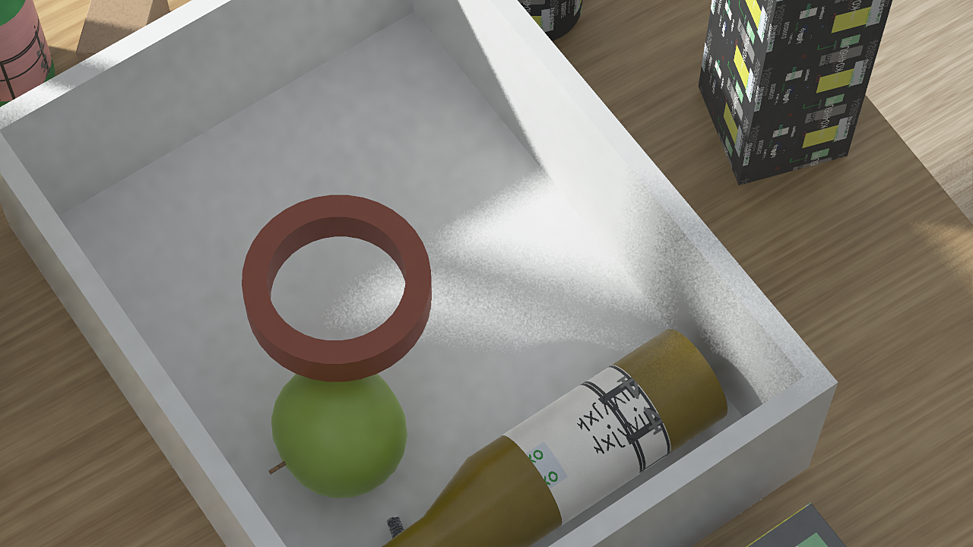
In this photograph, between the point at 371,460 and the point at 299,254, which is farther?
the point at 299,254

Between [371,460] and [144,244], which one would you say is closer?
[371,460]

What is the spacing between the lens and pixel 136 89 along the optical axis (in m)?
1.279

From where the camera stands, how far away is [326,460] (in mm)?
1195

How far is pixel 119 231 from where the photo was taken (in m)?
1.331

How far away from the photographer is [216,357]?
129.3 centimetres

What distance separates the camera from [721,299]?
47.37 inches

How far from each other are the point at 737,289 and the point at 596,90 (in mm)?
242

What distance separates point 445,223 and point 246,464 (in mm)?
193

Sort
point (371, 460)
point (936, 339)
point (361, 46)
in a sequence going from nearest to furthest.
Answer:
point (371, 460) < point (936, 339) < point (361, 46)

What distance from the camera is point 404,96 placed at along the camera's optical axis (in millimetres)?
1373

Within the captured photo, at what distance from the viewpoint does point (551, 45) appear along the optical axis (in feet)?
4.107

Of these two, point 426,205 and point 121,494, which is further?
point 426,205

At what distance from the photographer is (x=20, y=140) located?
4.092 feet

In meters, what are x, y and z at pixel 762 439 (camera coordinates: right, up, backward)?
(0.145, -0.087, -1.154)

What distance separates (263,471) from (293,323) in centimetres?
9.5

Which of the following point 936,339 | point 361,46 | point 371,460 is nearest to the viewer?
point 371,460

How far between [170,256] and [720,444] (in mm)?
374

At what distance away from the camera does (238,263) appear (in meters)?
1.321

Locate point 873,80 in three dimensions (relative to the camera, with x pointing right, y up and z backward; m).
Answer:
(0.380, 0.190, -2.158)

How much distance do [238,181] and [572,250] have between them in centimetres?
20.9

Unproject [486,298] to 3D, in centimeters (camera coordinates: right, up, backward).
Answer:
(0.0, -1.5, -131.0)

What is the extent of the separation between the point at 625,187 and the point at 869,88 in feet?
3.184
